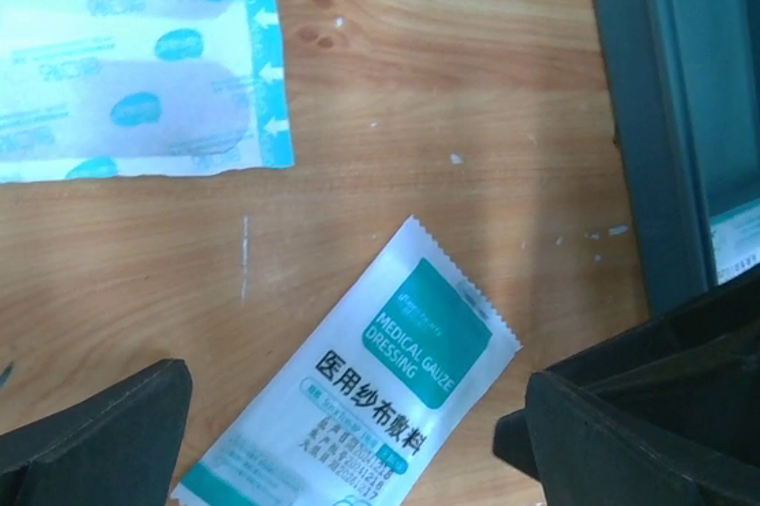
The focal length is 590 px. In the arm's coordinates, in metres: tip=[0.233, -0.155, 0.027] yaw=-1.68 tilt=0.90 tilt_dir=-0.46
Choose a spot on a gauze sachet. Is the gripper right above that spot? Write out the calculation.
Gauze sachet: pixel (300, 483)
Going straight down, the gripper lands at: (328, 368)
Error right in the picture ~ -0.007 m
Error up in the picture ~ -0.033 m
Picture right, in the arm's axes = (cos(yaw), sin(yaw)) = (cos(-1.68), sin(-1.68)) = (-0.109, -0.994)
Picture up, in the arm's axes = (-sin(yaw), cos(yaw)) = (0.994, -0.109)
Move = error right * picture right + error up * picture up = -0.007 * (-0.109, -0.994) + (-0.033) * (0.994, -0.109) = (-0.032, 0.011) m
Goal = tip + move = (0.233, -0.155) + (-0.032, 0.011) = (0.201, -0.144) m
Length of the move = sqrt((-0.032)**2 + 0.011**2) = 0.034 m
Lined up (within 0.02 m)? 0.034 >= 0.02, so no
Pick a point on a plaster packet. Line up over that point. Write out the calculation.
Plaster packet: pixel (63, 75)
Going straight down, the gripper lands at: (328, 368)
Error right in the picture ~ -0.068 m
Error up in the picture ~ 0.071 m
Picture right, in the arm's axes = (cos(yaw), sin(yaw)) = (cos(-1.68), sin(-1.68)) = (-0.109, -0.994)
Picture up, in the arm's axes = (-sin(yaw), cos(yaw)) = (0.994, -0.109)
Move = error right * picture right + error up * picture up = -0.068 * (-0.109, -0.994) + 0.071 * (0.994, -0.109) = (0.078, 0.060) m
Goal = tip + move = (0.233, -0.155) + (0.078, 0.060) = (0.311, -0.095) m
Length of the move = sqrt(0.078**2 + 0.060**2) = 0.098 m
Already lined up (within 0.02 m)? 0.098 >= 0.02, so no
